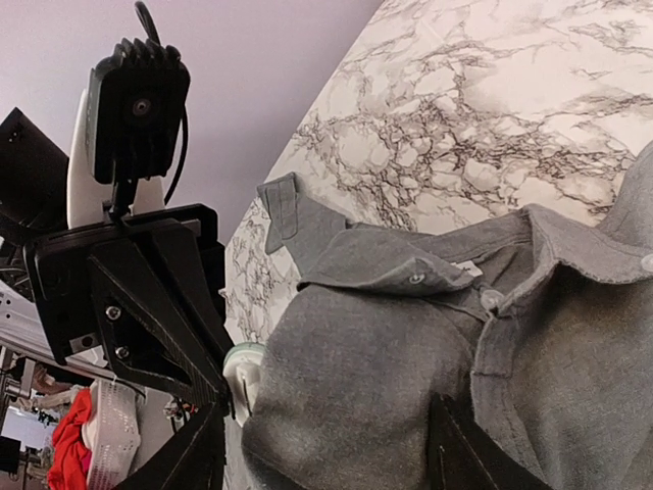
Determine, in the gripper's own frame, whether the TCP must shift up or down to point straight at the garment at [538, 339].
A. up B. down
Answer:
B
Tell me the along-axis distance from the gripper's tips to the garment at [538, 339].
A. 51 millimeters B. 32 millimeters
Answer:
A
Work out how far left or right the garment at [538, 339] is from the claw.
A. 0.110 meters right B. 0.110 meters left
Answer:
A
